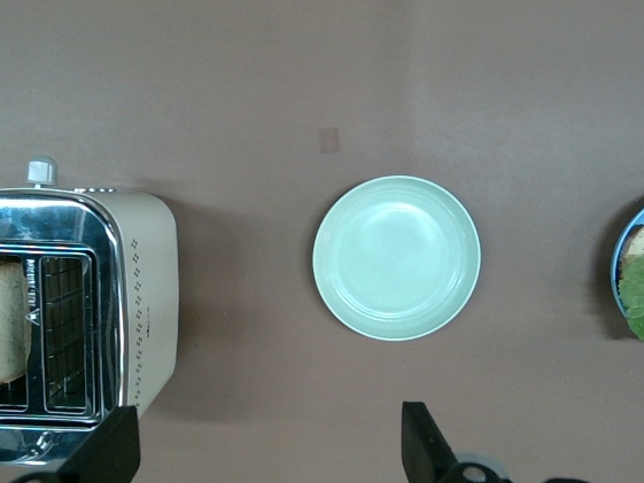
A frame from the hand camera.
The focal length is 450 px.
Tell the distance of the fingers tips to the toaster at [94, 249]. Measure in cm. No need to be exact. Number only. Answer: 27
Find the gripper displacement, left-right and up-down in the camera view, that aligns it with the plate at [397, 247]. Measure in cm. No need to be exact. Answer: right: 13, up: 3
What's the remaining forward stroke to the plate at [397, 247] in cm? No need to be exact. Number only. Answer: 38
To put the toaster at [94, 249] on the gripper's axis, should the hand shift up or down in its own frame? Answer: up
